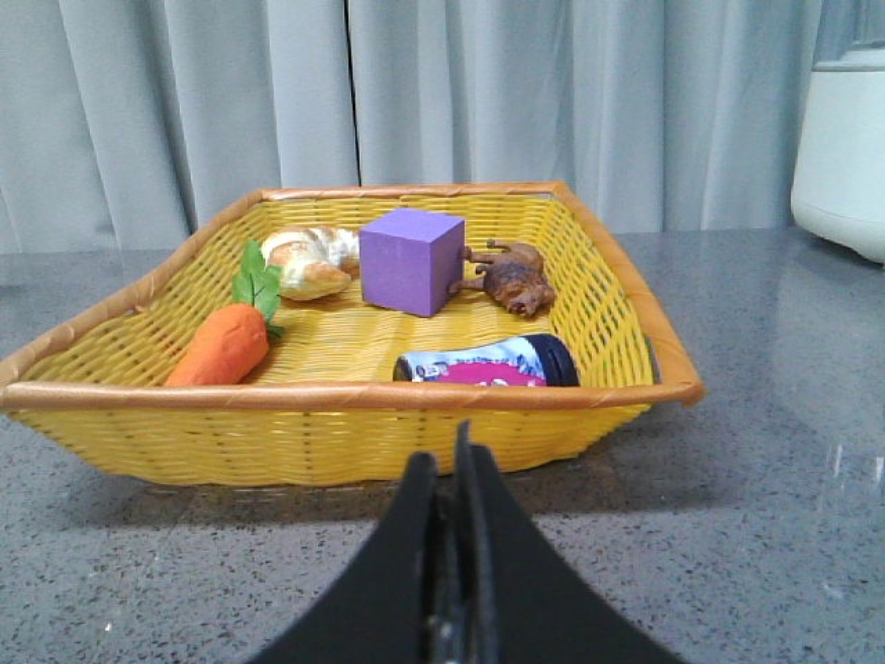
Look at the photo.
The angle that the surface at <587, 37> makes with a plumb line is 4°.
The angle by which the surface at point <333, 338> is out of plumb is 87°.
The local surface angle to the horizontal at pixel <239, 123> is 90°.
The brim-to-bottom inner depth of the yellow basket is 0.070 meters.
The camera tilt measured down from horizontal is 21°.
